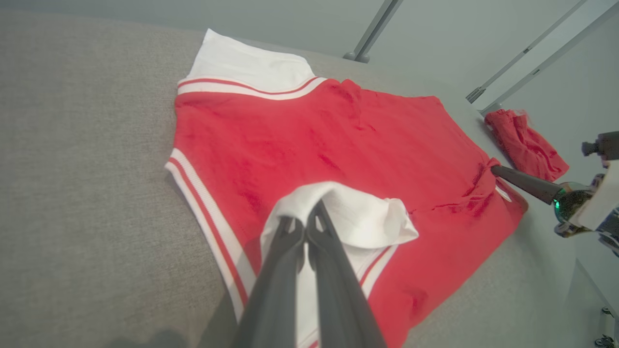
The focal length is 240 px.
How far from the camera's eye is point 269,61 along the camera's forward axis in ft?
0.85

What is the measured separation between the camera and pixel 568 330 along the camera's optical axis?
0.896 feet

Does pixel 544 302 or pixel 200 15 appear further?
pixel 200 15

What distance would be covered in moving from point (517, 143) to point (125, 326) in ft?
1.86

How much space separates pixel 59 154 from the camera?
0.409 ft

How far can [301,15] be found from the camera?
57.4 centimetres

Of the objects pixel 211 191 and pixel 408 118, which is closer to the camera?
pixel 211 191

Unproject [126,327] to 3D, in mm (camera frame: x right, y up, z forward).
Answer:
(-83, -64, 103)

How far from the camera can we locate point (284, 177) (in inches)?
6.75

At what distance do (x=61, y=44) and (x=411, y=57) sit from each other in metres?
0.94

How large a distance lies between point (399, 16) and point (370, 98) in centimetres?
58.2

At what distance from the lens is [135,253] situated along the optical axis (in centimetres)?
11.8

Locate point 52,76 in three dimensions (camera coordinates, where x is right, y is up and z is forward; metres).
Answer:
(-0.173, 0.074, 0.148)

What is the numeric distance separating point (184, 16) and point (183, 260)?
22.12 inches

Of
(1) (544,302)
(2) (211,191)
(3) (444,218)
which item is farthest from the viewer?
(1) (544,302)

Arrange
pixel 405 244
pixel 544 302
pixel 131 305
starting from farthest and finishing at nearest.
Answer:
pixel 544 302 → pixel 405 244 → pixel 131 305

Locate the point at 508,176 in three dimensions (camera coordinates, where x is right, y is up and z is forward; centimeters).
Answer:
(27.4, 1.4, 31.9)

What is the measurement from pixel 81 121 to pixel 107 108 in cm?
1.8

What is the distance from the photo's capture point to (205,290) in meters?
0.12

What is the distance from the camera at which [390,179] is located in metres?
0.23

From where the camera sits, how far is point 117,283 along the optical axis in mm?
109

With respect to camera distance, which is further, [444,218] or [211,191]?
[444,218]

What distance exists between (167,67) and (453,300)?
31.3 centimetres
